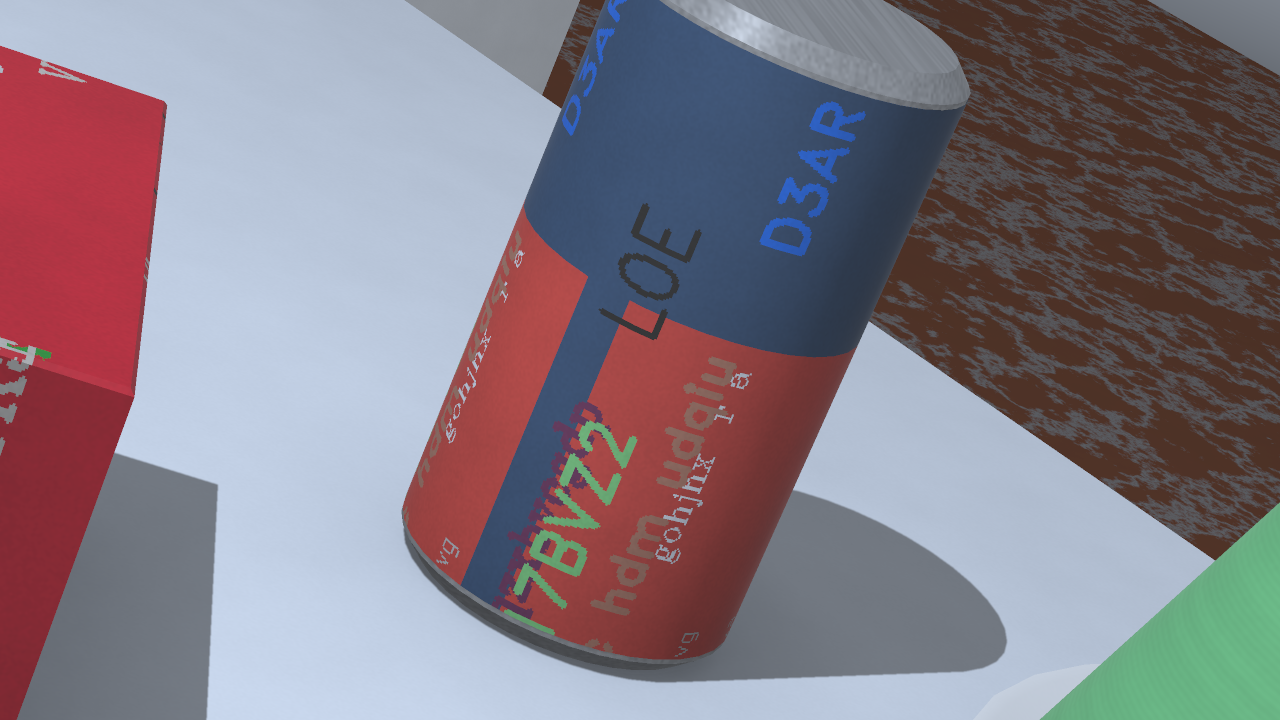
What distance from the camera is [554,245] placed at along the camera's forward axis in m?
0.55

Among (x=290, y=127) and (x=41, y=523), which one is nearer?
(x=41, y=523)

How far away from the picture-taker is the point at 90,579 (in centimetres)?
52.6

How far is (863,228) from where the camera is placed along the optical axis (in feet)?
1.78

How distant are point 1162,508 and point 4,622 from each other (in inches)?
107.21

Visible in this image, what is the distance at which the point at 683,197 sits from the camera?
0.54m

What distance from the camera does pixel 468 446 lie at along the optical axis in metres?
0.57

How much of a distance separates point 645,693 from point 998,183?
3.46m

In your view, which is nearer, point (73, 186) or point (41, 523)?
point (41, 523)

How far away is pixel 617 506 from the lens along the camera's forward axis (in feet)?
1.82

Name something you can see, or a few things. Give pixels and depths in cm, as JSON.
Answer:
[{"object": "can", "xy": [677, 316], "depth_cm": 54.2}]

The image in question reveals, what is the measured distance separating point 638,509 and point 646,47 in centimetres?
8.2

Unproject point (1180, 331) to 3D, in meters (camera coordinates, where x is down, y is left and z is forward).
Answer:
(-0.033, -0.632, 3.684)

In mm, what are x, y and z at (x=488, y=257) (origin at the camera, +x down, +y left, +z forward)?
(-24, 36, 750)

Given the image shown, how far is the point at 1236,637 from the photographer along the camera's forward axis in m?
0.24

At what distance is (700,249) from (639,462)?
41 mm

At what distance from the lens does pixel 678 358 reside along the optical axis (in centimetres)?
54.5

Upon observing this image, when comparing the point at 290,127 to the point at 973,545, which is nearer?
the point at 973,545
